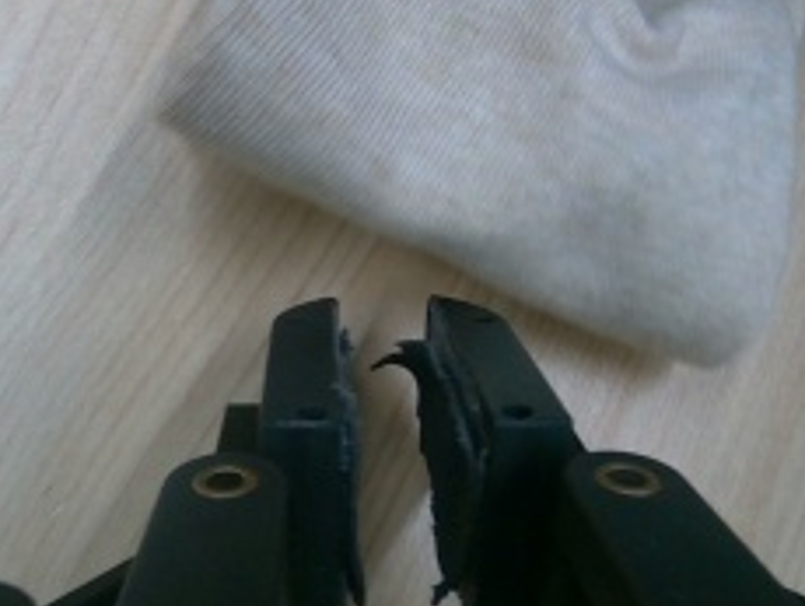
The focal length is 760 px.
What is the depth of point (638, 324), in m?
0.112
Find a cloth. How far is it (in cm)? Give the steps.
Pixel: (533, 127)
Edge pixels: (162, 110), (793, 162)
Size in the image = sqrt((793 - 162)**2 + (162 - 110)**2) = 633 px
True size ~ 9.2 cm
Distance = focal length * true size / size in the image = 760 * 9.2 / 633 = 11.0 cm
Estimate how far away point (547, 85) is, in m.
0.104
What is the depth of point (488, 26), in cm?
10.3
